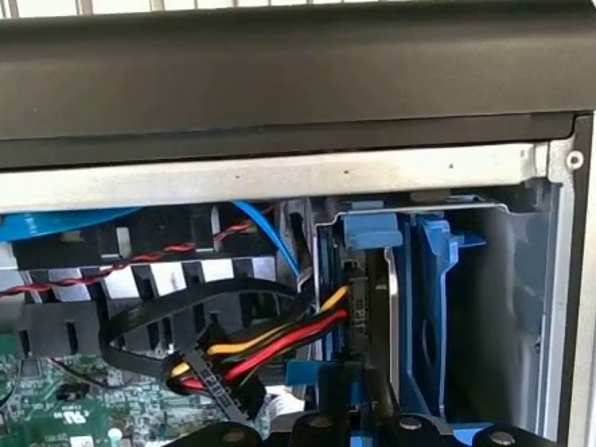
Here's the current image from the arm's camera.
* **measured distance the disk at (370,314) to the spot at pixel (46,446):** 0.26 meters.
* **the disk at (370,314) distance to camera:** 0.17 meters.
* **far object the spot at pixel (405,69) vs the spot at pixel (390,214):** The spot at pixel (390,214).
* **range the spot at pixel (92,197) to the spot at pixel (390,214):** 0.08 meters.
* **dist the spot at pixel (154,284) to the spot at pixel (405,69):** 0.14 meters.
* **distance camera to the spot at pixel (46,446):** 0.33 meters.
